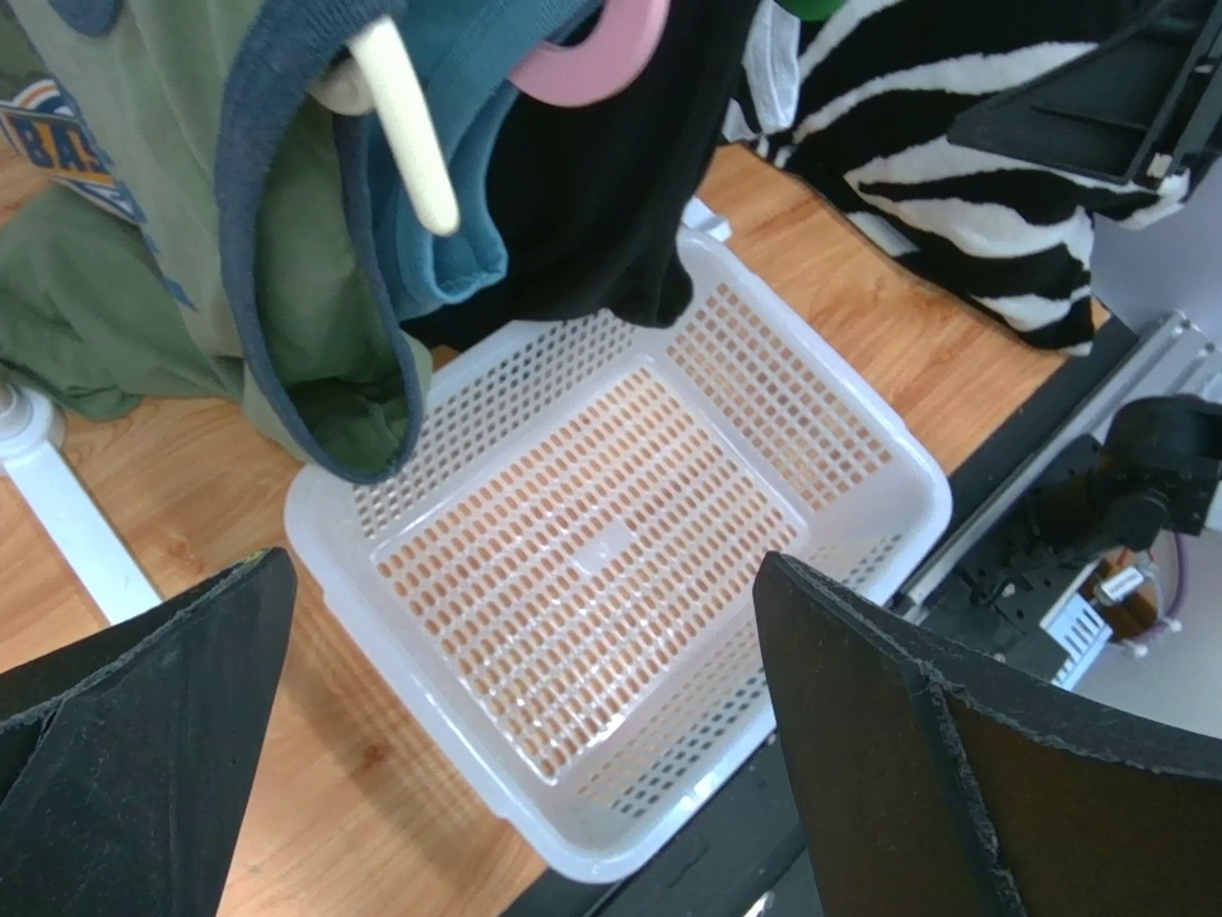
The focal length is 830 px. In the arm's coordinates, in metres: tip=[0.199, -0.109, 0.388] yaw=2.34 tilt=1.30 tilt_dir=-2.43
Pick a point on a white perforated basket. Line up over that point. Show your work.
White perforated basket: at (332, 554)
Spot straight below the gripper: (400, 751)
Gap right in the image ≈ -0.047 m
Gap up in the image ≈ 0.089 m
Image right, in the arm's axes = (cos(yaw), sin(yaw)) = (cos(2.34), sin(2.34)) = (-0.696, 0.718)
Image up, in the arm's axes = (-sin(yaw), cos(yaw)) = (-0.718, -0.696)
Move = gap right × image right + gap up × image up = -0.047 × (-0.696, 0.718) + 0.089 × (-0.718, -0.696) = (-0.031, -0.096) m
Target = tip + move = (0.199, -0.109) + (-0.031, -0.096) = (0.168, -0.205) m
Length of the move = √((-0.031)² + (-0.096)²) = 0.101 m
Already lined up (within 0.02 m)? 0.101 ≥ 0.02, so no
